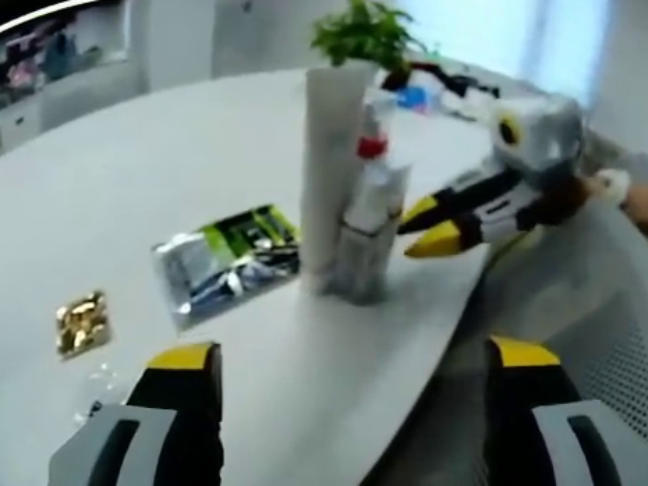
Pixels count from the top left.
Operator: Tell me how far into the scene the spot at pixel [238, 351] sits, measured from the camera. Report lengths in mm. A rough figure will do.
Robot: around 214 mm
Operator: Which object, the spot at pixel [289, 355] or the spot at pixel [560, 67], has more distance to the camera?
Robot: the spot at pixel [560, 67]
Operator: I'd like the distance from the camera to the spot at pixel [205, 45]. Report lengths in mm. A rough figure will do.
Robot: around 2189 mm
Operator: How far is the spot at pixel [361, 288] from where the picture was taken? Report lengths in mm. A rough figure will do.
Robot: around 249 mm
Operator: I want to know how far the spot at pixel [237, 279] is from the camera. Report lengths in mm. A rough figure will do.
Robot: around 266 mm
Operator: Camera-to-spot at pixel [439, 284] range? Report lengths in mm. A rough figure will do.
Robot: around 281 mm
